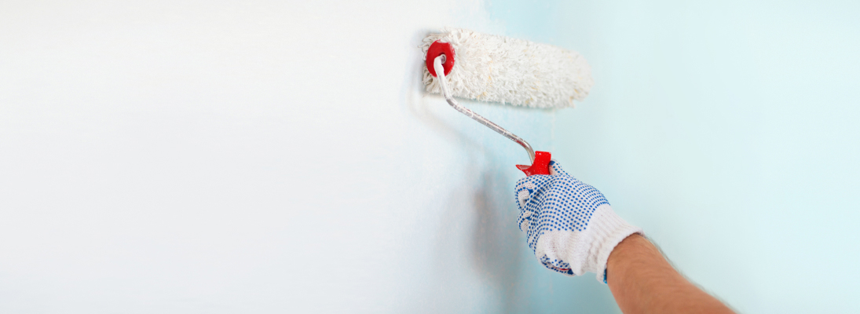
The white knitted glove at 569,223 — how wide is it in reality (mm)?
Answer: 99 millimeters
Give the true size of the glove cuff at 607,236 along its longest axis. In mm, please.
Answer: 78 millimeters
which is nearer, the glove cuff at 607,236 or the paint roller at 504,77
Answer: the glove cuff
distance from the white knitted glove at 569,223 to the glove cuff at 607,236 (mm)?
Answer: 41 millimeters
